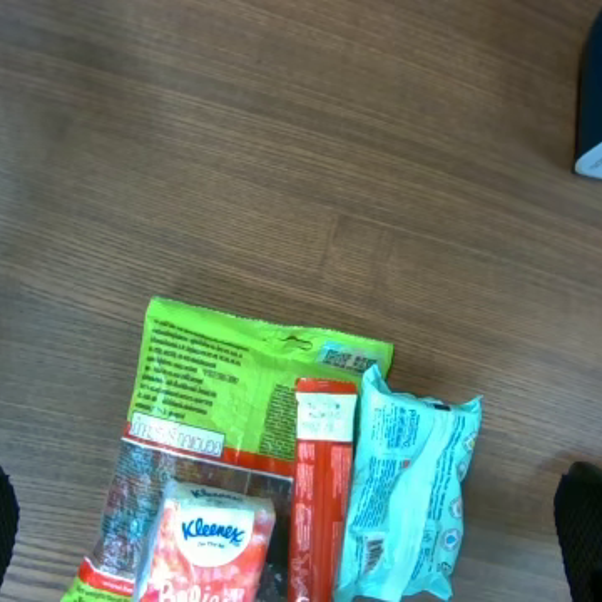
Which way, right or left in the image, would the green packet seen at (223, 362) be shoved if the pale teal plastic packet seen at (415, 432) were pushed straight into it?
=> left
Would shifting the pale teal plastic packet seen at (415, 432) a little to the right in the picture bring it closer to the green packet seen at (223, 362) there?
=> no
